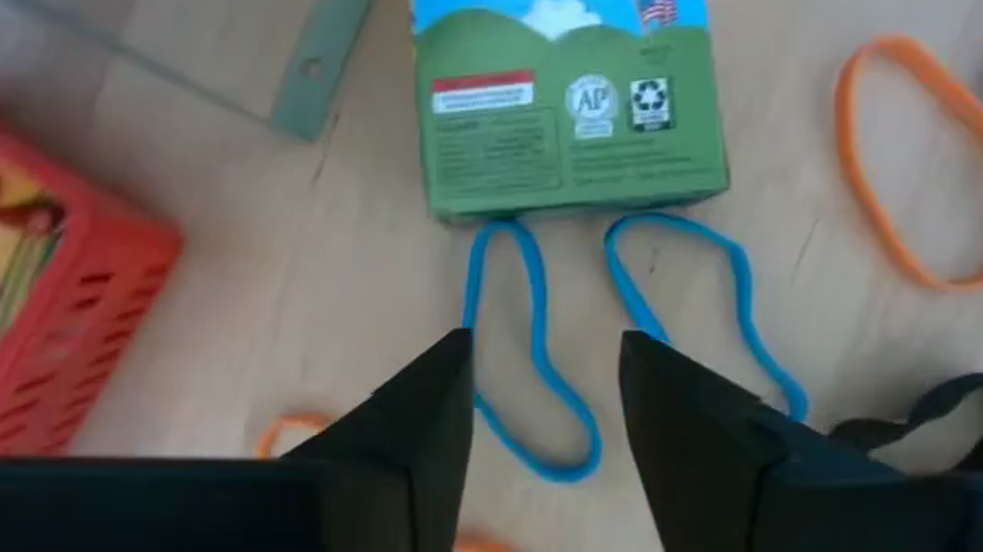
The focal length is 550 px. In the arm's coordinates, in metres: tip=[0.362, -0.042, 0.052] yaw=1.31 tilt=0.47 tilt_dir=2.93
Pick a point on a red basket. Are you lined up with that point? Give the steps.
Red basket: pixel (26, 402)
Going straight down, the gripper lands at: (532, 344)
Gap right in the image ≈ -0.121 m
Gap up in the image ≈ -0.013 m
Image right, in the arm's axes = (cos(yaw), sin(yaw)) = (cos(1.31), sin(1.31)) = (0.258, 0.966)
Image up, in the arm's axes = (-sin(yaw), cos(yaw)) = (-0.966, 0.258)
Move = gap right × image right + gap up × image up = -0.121 × (0.258, 0.966) + (-0.013) × (-0.966, 0.258) = (-0.019, -0.120) m
Target = tip + move = (0.362, -0.042) + (-0.019, -0.120) = (0.343, -0.162) m
Distance to move = √((-0.019)² + (-0.120)²) = 0.121 m
Lined up (within 0.02 m)? 0.121 ≥ 0.02, so no
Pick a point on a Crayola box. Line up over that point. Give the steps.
Crayola box: pixel (567, 88)
Going straight down, the gripper lands at: (532, 344)
Gap right in the image ≈ 0.007 m
Gap up in the image ≈ 0.062 m
Image right, in the arm's axes = (cos(yaw), sin(yaw)) = (cos(1.31), sin(1.31)) = (0.258, 0.966)
Image up, in the arm's axes = (-sin(yaw), cos(yaw)) = (-0.966, 0.258)
Move = gap right × image right + gap up × image up = 0.007 × (0.258, 0.966) + 0.062 × (-0.966, 0.258) = (-0.058, 0.023) m
Target = tip + move = (0.362, -0.042) + (-0.058, 0.023) = (0.304, -0.019) m
Distance to move = √((-0.058)² + 0.023²) = 0.062 m
Lined up to begin with (within 0.02 m)? 0.062 ≥ 0.02, so no
